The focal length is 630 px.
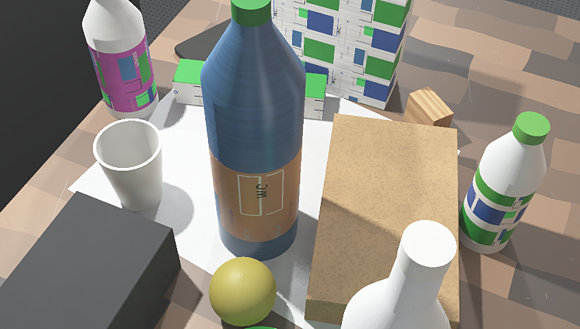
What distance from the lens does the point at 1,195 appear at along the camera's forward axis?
114.8 centimetres

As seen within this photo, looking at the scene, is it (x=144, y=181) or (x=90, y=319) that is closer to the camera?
(x=90, y=319)

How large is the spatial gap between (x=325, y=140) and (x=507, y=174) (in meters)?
0.255

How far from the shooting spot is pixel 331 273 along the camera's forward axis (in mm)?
622

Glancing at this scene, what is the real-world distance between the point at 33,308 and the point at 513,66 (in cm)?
68.0

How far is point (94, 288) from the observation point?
57.2 cm

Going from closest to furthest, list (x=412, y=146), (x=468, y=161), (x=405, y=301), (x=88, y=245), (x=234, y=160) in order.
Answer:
(x=405, y=301)
(x=234, y=160)
(x=88, y=245)
(x=412, y=146)
(x=468, y=161)

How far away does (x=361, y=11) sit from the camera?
72.0 centimetres

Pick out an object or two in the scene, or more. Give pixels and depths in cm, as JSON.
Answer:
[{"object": "bottle", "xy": [254, 132], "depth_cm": 51.6}, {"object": "ball", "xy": [242, 291], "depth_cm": 58.9}, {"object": "cup", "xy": [128, 152], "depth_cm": 71.3}, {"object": "box", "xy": [378, 208], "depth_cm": 67.1}]

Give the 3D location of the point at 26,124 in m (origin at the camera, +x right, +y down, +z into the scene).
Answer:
(-0.477, -0.072, 1.144)

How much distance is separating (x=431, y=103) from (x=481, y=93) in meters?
0.116

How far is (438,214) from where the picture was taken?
667 mm

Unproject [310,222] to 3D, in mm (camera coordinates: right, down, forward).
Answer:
(24, 65, 713)

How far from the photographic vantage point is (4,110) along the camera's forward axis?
107.8cm

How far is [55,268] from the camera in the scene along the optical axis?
583 millimetres

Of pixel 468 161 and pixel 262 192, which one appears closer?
pixel 262 192

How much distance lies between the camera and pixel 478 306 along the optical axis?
65.5 centimetres

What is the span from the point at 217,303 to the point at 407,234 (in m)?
0.295
